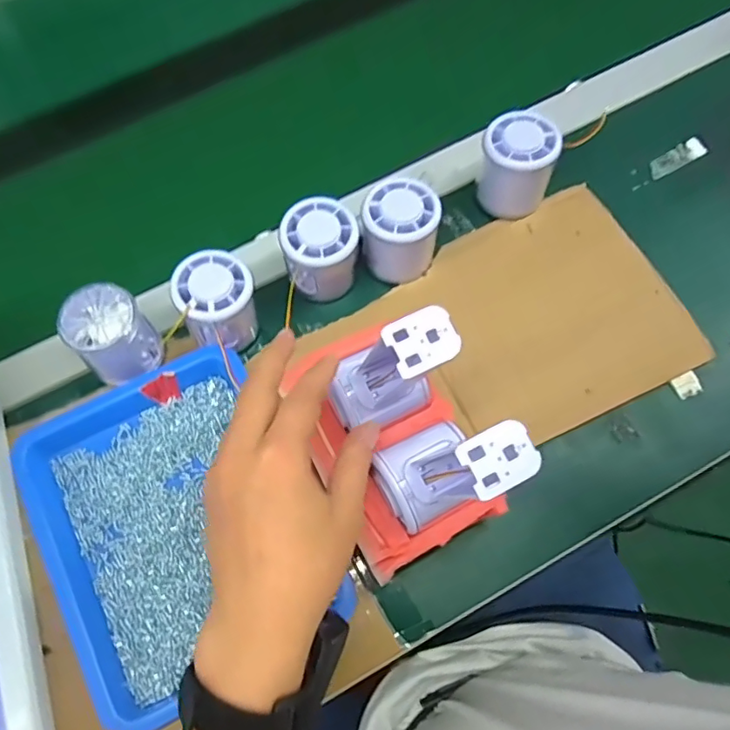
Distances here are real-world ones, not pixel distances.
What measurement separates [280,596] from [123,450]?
0.210m

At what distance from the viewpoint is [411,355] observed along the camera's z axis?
255 mm

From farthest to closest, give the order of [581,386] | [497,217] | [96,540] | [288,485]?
[497,217] > [581,386] > [96,540] > [288,485]

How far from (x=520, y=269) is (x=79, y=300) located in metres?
0.332

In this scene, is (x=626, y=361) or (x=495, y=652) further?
(x=495, y=652)

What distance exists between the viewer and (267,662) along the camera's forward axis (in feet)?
0.786

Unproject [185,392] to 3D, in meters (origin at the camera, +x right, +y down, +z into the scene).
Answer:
(-0.136, 0.021, 0.411)

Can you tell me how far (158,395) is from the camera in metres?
0.400

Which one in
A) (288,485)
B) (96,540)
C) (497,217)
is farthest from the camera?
(497,217)

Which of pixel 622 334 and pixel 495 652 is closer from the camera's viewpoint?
pixel 622 334

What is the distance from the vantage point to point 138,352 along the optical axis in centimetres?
39.8

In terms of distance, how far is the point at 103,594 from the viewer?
1.172 ft

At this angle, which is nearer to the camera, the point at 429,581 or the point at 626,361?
the point at 429,581

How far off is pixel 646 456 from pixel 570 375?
0.262ft

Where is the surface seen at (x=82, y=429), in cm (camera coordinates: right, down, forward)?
(-21.3, 4.8, 40.3)

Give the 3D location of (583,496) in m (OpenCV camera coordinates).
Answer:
(0.156, 0.096, 0.395)

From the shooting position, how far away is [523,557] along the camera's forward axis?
0.379 metres

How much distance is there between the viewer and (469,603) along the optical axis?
36.8cm

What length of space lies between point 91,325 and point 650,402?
409 millimetres

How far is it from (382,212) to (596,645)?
0.431 metres

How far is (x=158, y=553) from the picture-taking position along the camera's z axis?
362 mm

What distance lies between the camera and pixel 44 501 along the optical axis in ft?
1.198

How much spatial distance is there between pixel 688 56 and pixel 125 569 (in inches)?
30.68
